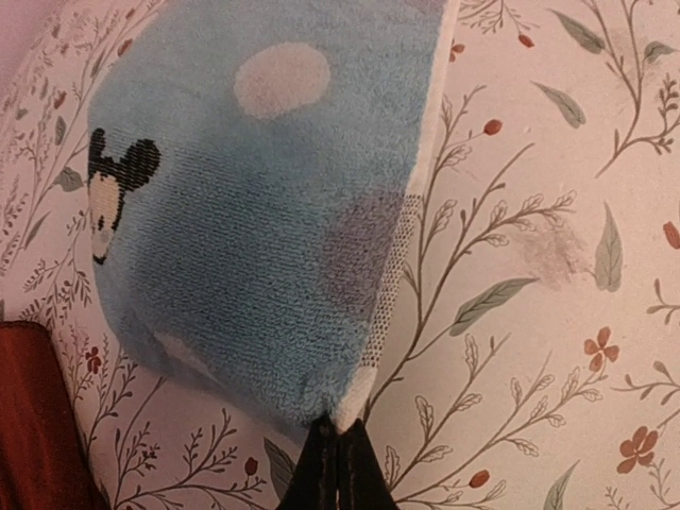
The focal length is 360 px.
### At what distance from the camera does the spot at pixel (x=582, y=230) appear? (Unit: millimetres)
Depth: 108 mm.

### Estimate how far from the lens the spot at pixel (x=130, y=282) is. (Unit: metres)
The depth is 0.137 m.

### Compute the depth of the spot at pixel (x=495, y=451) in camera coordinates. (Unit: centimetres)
The depth is 10.4 cm.

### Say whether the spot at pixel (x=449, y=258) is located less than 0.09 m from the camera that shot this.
no

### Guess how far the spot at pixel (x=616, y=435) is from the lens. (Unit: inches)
Depth: 3.6 in.

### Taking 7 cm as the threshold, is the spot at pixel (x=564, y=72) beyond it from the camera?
yes

